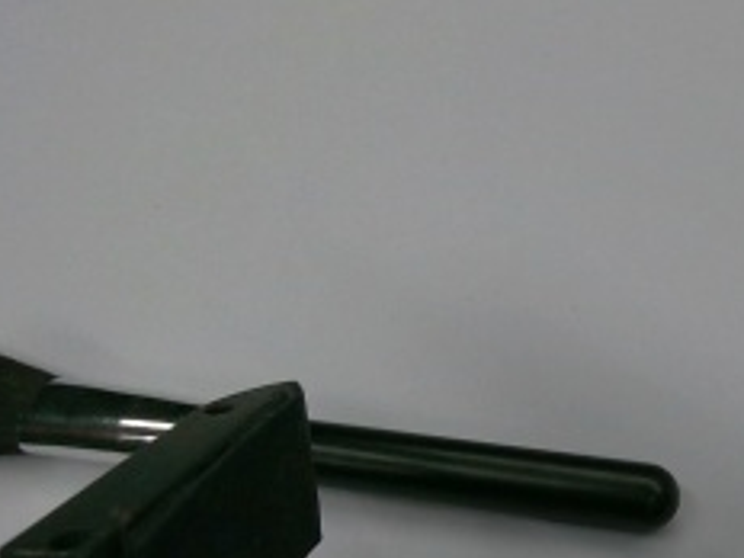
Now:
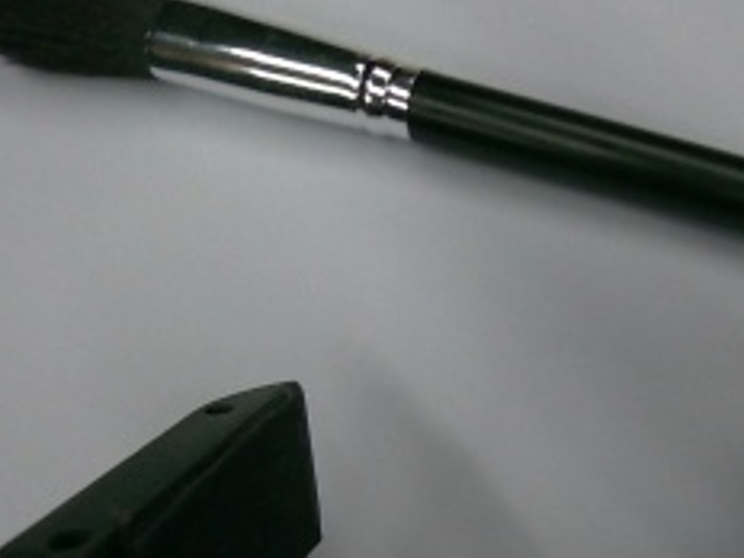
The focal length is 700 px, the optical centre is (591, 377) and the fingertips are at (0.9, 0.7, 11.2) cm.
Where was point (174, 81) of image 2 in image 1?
[42, 453]
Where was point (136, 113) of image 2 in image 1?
[7, 486]
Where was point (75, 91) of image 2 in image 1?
out of view
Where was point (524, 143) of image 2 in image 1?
[369, 467]
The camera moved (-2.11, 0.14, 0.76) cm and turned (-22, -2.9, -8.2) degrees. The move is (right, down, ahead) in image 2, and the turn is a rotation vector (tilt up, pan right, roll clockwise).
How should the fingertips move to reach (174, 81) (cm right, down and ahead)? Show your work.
Match in image 1: (42, 453)
Lens distortion: small
Without the rotation = (42, 453) rotated by (22, 2.9, 8.2) degrees = (84, 102)
Disparity in x = 84 − 174 = -90 px
Pixels from centre = 84 − 591 = -507 px
Depth = (focal length × move right − pixels from centre × move ahead) ÷ disparity = (700 × (-2.11) − (-507) × 0.76) ÷ (-90) = (-1477 − (-385.32)) ÷ (-90) = -1091.68 ÷ (-90) = 12.1 cm
Right of the camera = (x − centre x) × depth ÷ focal length = (174 − 591) × 12.1 ÷ 700 = -7.2 cm
Down from the camera = (y − centre y) × depth ÷ focal length = (81 − 377) × 12.1 ÷ 700 = -5.1 cm
Offset = (right, down, depth) − fingertips = (-7.2, -5.1, 12.1) − (0.9, 0.7, 11.2) = (-8.1, -5.8, 0.9) cm
Would the fingertips close on that exact spot? no
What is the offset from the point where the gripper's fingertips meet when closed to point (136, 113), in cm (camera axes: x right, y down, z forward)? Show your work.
Match in image 1: (7, 486)
Lens distortion: small
Without the rotation = (7, 486) rotated by (22, 2.9, 8.2) degrees = (55, 132)
Disparity in x = 55 − 136 = -81 px
Pixels from centre = 55 − 591 = -536 px
Depth = (focal length × move right − pixels from centre × move ahead) ÷ disparity = (700 × (-2.11) − (-536) × 0.76) ÷ (-81) = (-1477 − (-407.36)) ÷ (-81) = -1069.64 ÷ (-81) = 13.2 cm
Right of the camera = (x − centre x) × depth ÷ focal length = (136 − 591) × 13.2 ÷ 700 = -8.6 cm
Down from the camera = (y − centre y) × depth ÷ focal length = (113 − 377) × 13.2 ÷ 700 = -5.0 cm
Offset = (right, down, depth) − fingertips = (-8.6, -5.0, 13.2) − (0.9, 0.7, 11.2) = (-9.5, -5.7, 2.0) cm
Would the fingertips close on that exact spot? no
